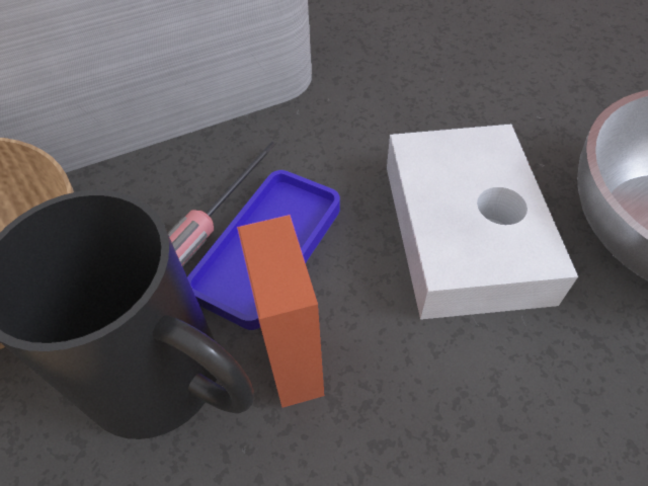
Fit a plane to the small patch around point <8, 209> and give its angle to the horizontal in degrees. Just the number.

54

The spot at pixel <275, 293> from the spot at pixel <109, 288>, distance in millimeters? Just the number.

118

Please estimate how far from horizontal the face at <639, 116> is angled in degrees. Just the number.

80

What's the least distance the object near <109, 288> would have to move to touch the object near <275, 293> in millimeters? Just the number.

11

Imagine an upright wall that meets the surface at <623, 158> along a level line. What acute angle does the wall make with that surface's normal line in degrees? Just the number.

48

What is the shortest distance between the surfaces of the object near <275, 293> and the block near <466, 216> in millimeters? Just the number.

64

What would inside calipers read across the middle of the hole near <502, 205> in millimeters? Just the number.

28

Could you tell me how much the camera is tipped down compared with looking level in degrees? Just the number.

54

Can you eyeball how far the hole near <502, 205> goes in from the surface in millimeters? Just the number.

30

